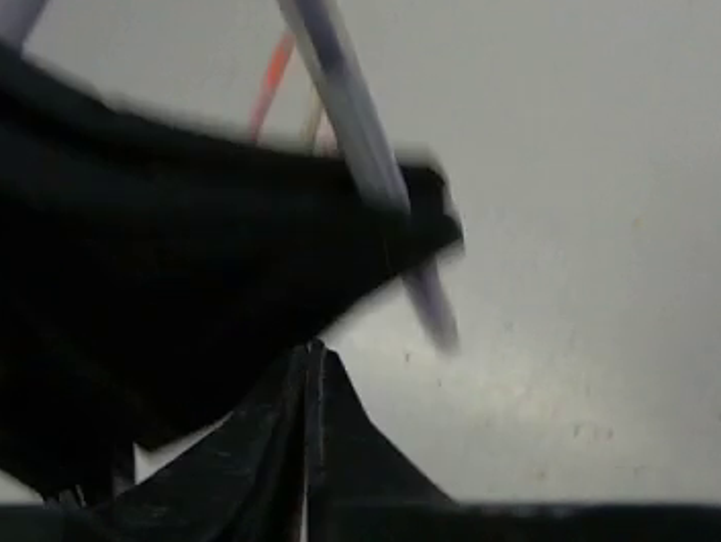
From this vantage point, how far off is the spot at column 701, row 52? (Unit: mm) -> 483mm
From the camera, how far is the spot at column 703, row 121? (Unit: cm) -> 46.8cm
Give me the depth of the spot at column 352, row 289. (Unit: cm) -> 18.1cm
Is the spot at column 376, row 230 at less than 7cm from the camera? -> No
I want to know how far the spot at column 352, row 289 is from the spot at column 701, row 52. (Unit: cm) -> 39.0cm
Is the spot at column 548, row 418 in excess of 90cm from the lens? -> No
